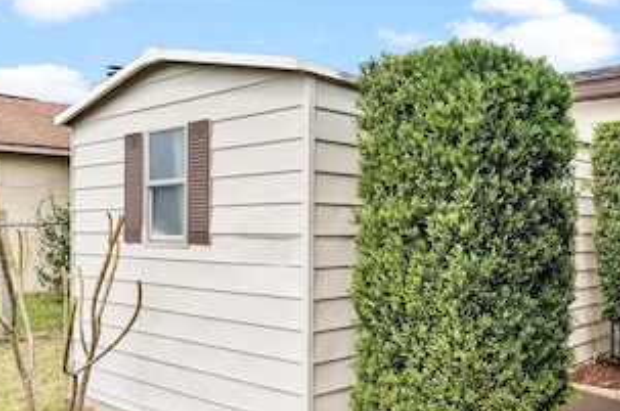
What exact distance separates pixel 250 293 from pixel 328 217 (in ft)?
2.28

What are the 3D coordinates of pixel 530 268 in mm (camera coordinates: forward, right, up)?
(3049, 1157, -331)

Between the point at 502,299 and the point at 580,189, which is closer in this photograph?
the point at 502,299

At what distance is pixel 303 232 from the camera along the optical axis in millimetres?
3397

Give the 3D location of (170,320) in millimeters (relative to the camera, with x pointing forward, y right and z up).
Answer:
(4368, -929, -797)

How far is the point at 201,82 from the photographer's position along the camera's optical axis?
414cm

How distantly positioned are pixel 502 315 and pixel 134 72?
10.1ft

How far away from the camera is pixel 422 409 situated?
9.89 ft

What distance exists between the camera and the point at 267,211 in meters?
3.64

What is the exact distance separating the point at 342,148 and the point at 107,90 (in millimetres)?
2130

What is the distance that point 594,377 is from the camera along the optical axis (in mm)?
5081

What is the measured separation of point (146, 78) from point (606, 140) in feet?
12.5

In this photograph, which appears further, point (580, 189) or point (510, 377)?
point (580, 189)

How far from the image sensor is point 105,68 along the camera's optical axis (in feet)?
21.9

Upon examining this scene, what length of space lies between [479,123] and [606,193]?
2856mm

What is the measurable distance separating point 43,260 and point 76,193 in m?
5.92

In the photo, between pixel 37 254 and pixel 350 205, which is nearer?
pixel 350 205

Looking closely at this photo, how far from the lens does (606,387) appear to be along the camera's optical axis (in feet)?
15.9

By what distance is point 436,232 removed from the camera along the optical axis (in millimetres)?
2968

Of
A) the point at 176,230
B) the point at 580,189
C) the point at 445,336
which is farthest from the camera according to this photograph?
the point at 580,189

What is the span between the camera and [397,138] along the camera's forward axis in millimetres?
3177

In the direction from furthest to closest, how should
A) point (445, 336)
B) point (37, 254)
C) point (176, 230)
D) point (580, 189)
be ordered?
1. point (37, 254)
2. point (580, 189)
3. point (176, 230)
4. point (445, 336)

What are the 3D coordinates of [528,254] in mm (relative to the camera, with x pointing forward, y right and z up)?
(3020, 1134, -254)
